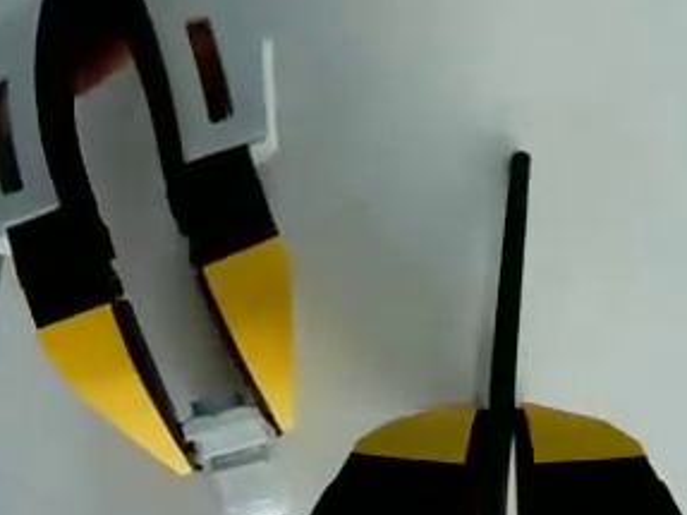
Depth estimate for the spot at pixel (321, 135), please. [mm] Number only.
170
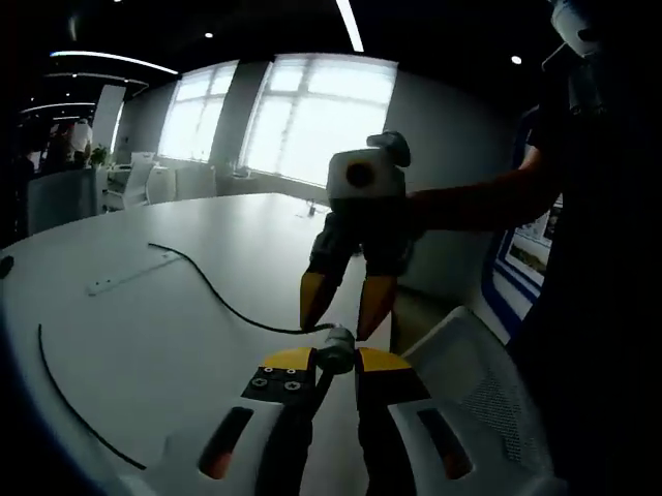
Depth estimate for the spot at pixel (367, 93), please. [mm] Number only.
2093
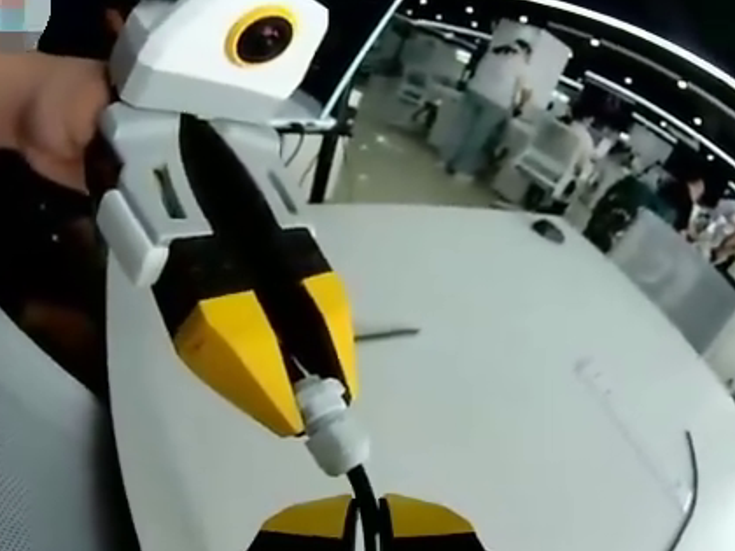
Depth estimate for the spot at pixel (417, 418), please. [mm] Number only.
343
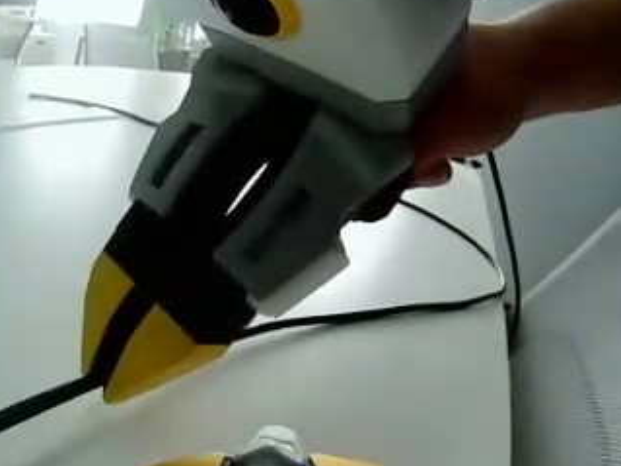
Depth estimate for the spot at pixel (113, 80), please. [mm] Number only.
883
